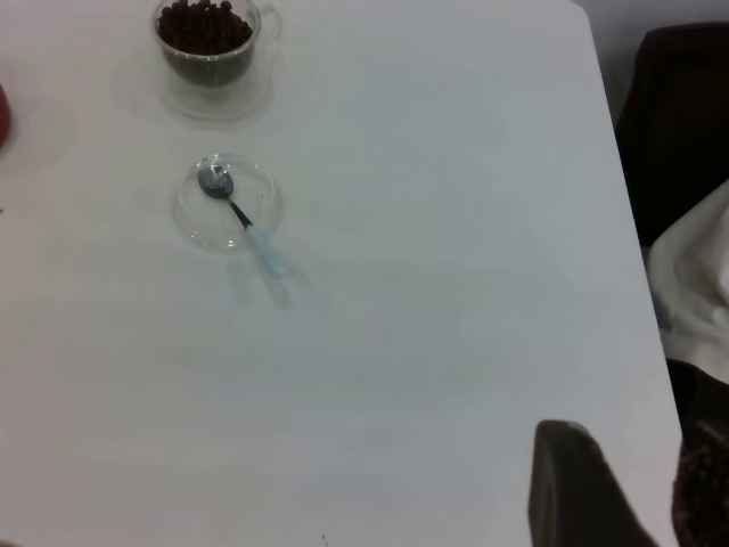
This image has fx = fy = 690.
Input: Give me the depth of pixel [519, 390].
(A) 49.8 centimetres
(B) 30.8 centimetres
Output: A
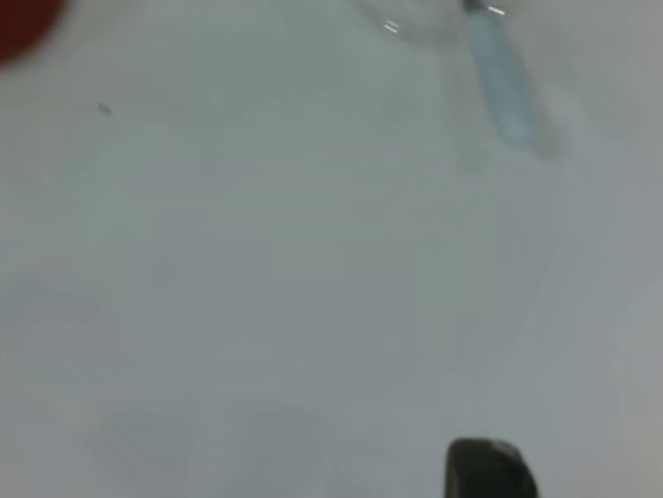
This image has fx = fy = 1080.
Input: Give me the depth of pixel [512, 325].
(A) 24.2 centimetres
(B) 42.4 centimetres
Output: B
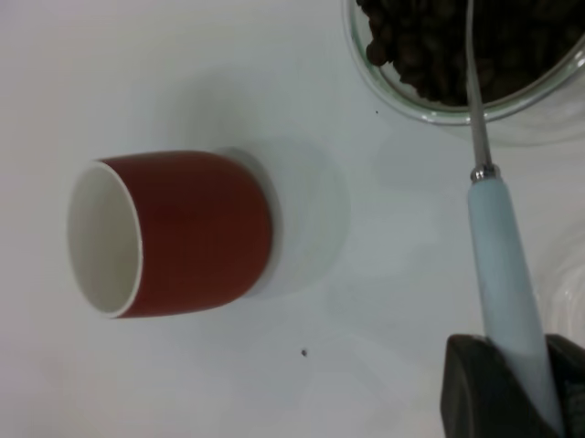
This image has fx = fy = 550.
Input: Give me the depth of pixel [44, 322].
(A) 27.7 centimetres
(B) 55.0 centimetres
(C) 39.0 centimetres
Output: B
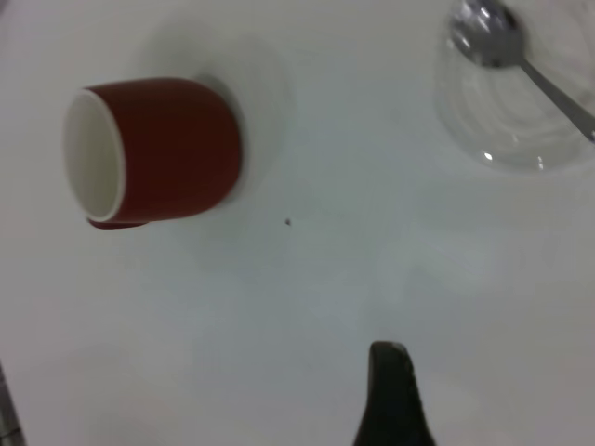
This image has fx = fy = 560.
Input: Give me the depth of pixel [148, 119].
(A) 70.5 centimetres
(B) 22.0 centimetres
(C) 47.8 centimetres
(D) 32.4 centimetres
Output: D
